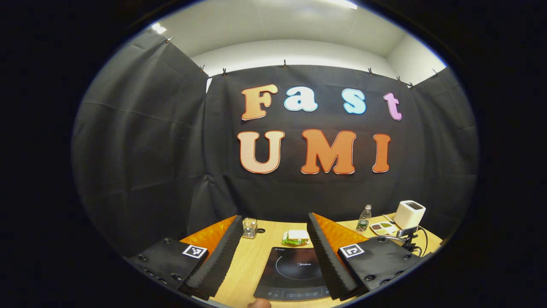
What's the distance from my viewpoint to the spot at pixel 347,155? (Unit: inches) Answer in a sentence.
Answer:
The z-distance from the camera to the spot at pixel 347,155 is 30.6 in.
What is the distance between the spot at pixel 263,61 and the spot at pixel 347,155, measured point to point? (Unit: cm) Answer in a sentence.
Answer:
The spot at pixel 347,155 lies at a distance from the spot at pixel 263,61 of about 118.7 cm.
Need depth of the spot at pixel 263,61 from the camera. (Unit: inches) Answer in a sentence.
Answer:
The spot at pixel 263,61 has a depth from the camera of 40.3 in.
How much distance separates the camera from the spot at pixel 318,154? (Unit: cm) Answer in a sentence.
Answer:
The spot at pixel 318,154 sits 82.3 cm from the camera.
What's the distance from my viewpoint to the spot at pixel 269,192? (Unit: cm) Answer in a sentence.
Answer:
The depth of the spot at pixel 269,192 is 89.8 cm.
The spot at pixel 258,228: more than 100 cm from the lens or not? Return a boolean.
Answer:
False
